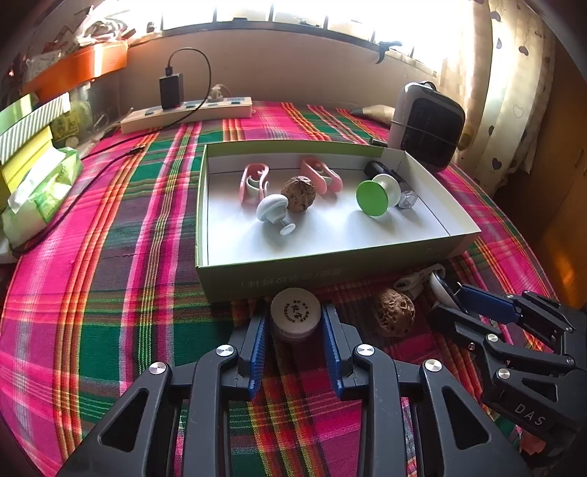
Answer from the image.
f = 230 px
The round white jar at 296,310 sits 112 mm from the camera.
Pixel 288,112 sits 400 mm from the camera.
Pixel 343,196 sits 213 mm from the camera.
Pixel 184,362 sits 102 mm from the camera.
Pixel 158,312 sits 117 mm from the camera.
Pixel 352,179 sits 236 mm from the camera.
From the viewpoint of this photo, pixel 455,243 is 157 mm away.
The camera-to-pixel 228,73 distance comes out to 415 mm.
